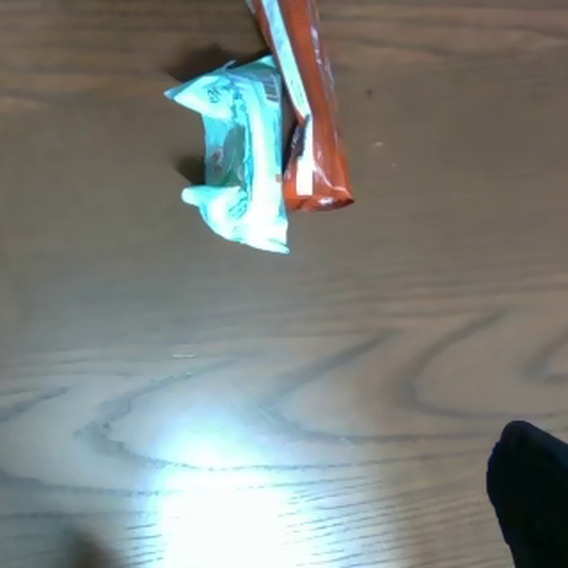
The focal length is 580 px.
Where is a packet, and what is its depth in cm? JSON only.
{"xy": [233, 96], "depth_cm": 33.7}
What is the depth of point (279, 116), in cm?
34.8
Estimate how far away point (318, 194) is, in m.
0.369
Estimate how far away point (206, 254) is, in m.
0.381
